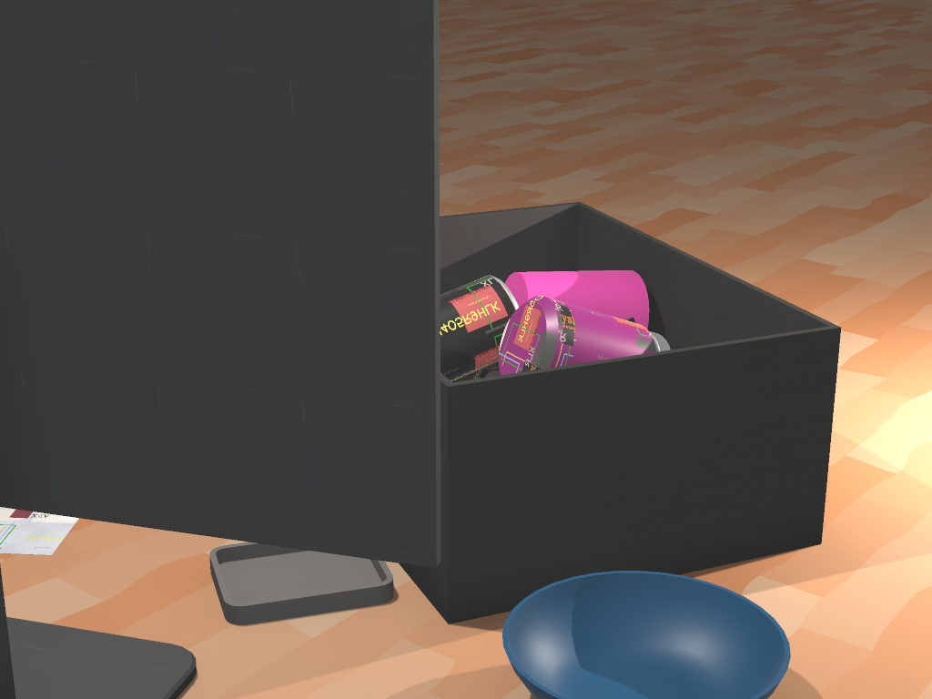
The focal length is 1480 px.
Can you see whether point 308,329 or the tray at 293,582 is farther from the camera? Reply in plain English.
Comparing the tray at 293,582 and point 308,329, the more distant object is the tray at 293,582.

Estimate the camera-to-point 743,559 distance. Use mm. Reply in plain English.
Seen from the camera, point 743,559 lies at a depth of 1072 mm.

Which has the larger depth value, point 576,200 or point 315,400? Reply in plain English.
Of point 576,200 and point 315,400, the more remote from the camera is point 576,200.

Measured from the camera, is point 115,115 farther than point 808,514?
No

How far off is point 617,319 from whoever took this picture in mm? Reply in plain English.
The estimated depth of point 617,319 from the camera is 1106 mm.

